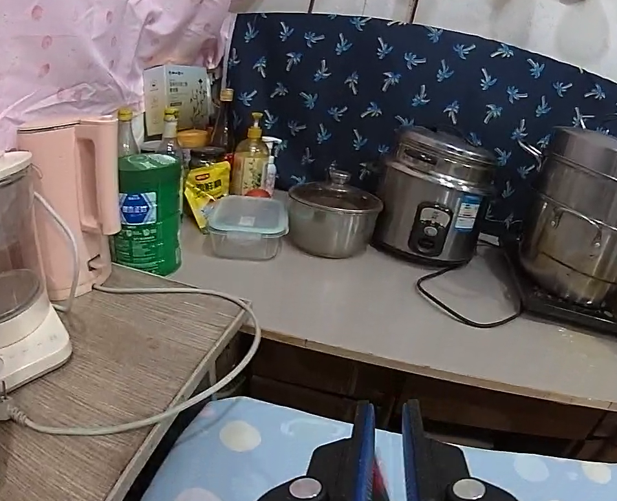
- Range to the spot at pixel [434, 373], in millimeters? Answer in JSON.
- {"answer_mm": 494}
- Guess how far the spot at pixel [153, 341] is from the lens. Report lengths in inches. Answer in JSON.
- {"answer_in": 17}
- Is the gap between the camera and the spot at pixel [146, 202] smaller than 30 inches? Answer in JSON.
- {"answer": true}
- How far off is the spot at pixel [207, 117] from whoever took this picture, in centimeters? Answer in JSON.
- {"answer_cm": 102}
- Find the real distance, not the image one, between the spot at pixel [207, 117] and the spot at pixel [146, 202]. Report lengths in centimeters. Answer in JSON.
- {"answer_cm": 54}
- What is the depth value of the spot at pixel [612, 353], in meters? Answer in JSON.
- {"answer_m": 0.56}
